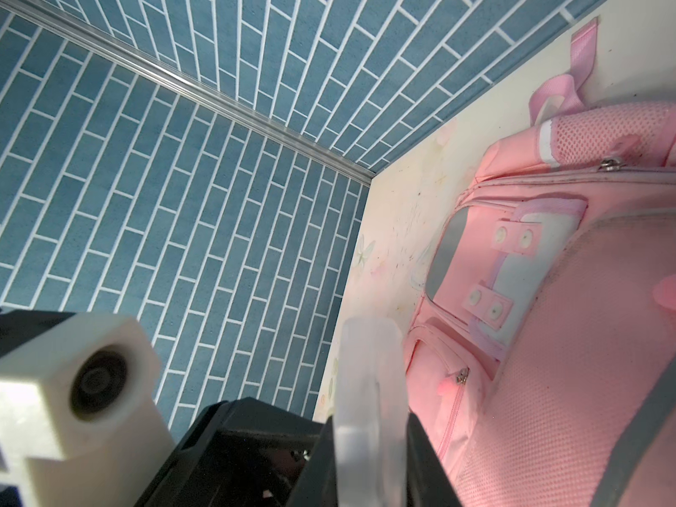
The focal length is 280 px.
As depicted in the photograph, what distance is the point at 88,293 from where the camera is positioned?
25.30 inches

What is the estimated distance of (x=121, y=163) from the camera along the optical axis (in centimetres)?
68.4

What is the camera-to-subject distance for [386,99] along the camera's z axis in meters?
0.572

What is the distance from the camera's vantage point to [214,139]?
75.0 cm

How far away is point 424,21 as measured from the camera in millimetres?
408

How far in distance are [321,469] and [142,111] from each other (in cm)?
84.2

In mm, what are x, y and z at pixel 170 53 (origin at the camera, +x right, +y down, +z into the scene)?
(-347, -392, 662)

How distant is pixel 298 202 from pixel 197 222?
24.9 cm

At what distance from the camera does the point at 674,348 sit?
99 millimetres

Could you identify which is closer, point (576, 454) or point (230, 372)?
point (576, 454)

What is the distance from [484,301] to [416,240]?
259 mm

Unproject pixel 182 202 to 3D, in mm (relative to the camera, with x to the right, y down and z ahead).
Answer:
(-356, -109, 713)

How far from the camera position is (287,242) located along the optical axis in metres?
0.784

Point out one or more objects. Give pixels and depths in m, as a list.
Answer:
- bag (614, 351): 0.118 m

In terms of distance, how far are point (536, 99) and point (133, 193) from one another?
0.769m

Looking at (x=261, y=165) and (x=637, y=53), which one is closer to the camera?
(x=637, y=53)

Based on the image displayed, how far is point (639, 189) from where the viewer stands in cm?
15.0

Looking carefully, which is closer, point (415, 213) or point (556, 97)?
point (556, 97)
